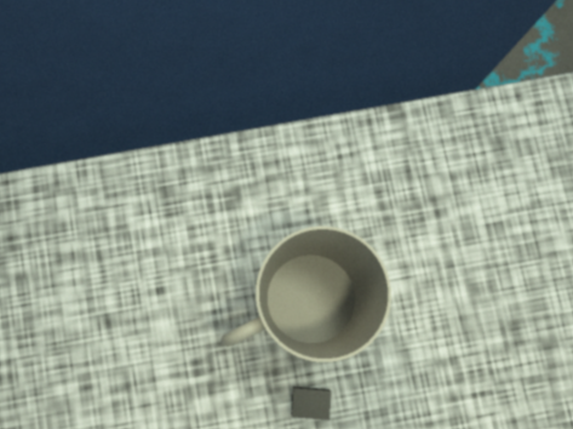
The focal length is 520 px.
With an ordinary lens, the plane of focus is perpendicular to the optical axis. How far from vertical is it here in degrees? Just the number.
78
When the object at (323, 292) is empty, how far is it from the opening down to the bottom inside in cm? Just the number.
10
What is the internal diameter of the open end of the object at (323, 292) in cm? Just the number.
9
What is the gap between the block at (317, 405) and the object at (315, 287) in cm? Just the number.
3
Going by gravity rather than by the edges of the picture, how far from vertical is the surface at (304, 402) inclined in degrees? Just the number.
90
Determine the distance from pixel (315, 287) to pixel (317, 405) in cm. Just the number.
10
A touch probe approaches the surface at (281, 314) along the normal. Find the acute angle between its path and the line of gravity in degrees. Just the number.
0
